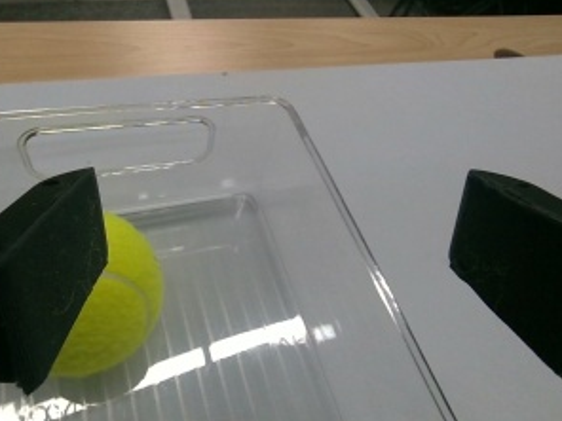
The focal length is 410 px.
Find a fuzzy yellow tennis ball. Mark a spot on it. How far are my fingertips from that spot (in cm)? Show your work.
Where the fingertips would meet: at (270, 207), depth ≈ 10.8 cm
Fuzzy yellow tennis ball: at (120, 313), depth ≈ 16.1 cm
Forward = object depth - fingertip depth = 16.1 - 10.8 = 5.3 cm
Right of the fingertips ≈ -5.6 cm
Down from the fingertips ≈ 3.9 cm
Distance = √(forward² + right² + down²) = √(5.3² + (-5.6)² + 3.9²) = 8.6 cm
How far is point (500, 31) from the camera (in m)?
0.49
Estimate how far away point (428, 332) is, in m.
0.23
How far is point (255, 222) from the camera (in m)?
0.25
